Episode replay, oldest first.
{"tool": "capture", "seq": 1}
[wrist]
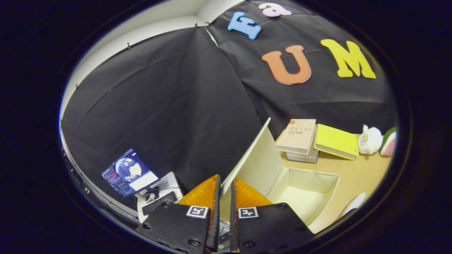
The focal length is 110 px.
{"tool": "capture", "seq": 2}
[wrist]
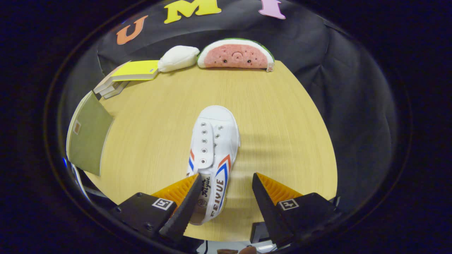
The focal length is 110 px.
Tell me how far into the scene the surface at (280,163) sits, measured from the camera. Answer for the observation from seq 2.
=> About 18.9cm.
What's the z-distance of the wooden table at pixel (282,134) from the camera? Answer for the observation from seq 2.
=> The wooden table at pixel (282,134) sits about 22.4cm away.
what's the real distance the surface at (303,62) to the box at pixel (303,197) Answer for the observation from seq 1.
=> Close to 84.3cm.
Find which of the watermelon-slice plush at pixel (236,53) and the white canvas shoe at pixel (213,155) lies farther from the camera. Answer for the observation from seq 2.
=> I think the watermelon-slice plush.
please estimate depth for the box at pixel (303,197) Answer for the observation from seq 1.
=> 28.4cm or so.
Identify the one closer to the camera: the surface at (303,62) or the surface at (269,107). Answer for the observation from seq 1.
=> The surface at (303,62) sits closer.
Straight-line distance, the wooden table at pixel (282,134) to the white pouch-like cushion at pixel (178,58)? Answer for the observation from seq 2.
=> 46.8cm
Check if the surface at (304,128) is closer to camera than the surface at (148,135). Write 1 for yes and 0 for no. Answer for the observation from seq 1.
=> 1
